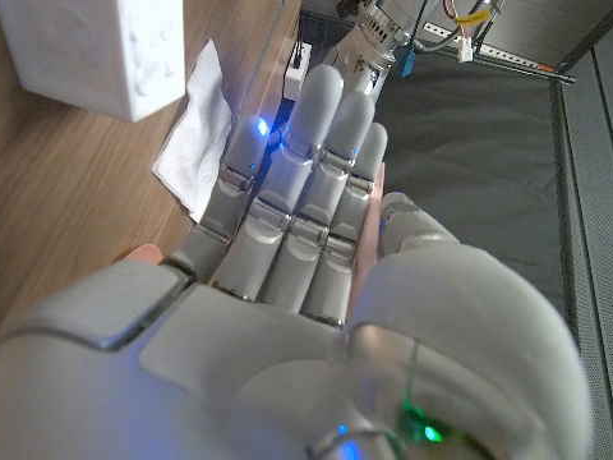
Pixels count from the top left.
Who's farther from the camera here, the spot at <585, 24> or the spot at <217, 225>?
spot at <585, 24>
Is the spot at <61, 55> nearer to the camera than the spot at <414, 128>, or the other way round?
spot at <61, 55>
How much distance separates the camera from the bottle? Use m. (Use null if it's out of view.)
null
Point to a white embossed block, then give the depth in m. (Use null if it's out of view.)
<95, 51>, 0.116 m
